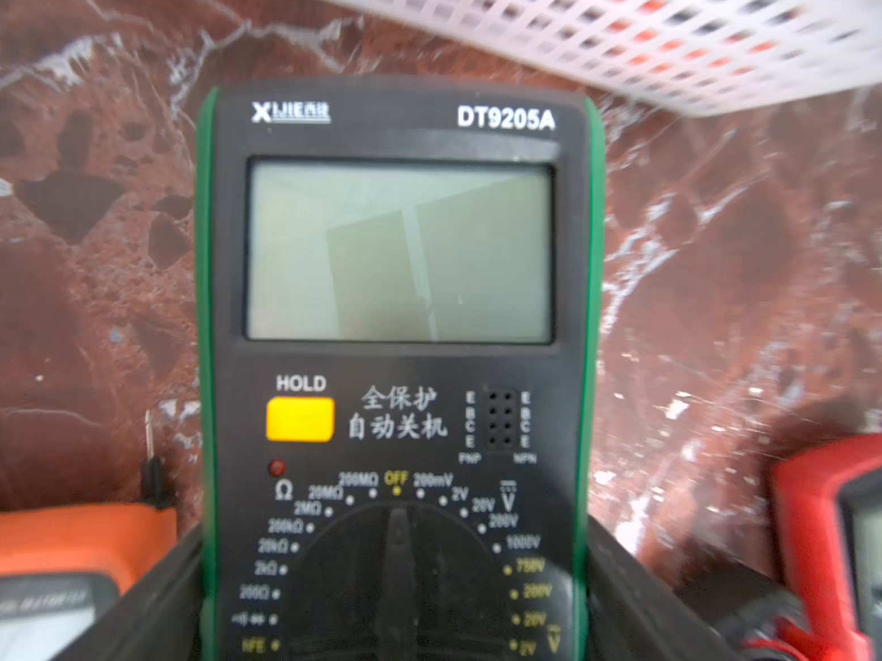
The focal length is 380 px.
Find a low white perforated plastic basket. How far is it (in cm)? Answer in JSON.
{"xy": [698, 48], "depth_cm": 12.8}
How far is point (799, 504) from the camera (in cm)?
18.1
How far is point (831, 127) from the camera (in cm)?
21.0
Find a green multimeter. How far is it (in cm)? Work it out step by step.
Position in the image: (400, 203)
Endpoints: (200, 369), (594, 369)
Apparent size = 594 - 200 = 394 px
True size ≈ 7.9 cm
Distance from the camera = focal length × true size / apparent size = 380 × 7.9 / 394 = 7.6 cm
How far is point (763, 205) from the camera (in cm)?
20.0
